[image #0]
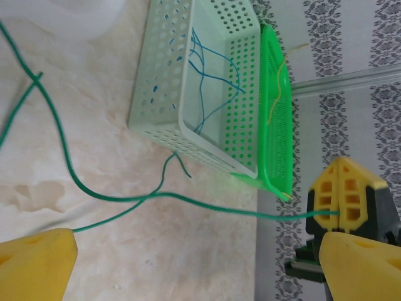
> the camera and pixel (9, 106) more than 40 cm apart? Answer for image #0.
no
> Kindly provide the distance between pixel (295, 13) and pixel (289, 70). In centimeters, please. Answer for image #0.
about 21.2 cm
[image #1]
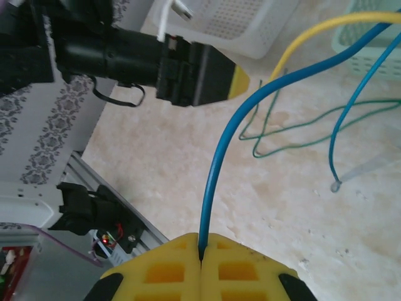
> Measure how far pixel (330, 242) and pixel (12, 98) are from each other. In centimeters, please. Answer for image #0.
about 22.7 cm
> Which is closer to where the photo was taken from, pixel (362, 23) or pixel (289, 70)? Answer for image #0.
pixel (362, 23)
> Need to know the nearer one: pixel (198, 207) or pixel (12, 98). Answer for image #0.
pixel (12, 98)
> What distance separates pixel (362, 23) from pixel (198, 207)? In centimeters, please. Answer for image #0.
about 56.1 cm
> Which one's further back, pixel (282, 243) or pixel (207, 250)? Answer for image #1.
pixel (282, 243)
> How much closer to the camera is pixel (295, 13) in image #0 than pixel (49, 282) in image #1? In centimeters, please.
9.3 cm
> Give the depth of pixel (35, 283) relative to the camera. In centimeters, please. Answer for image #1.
about 68.7 cm
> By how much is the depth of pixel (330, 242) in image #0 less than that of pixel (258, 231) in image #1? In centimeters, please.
27.8 cm
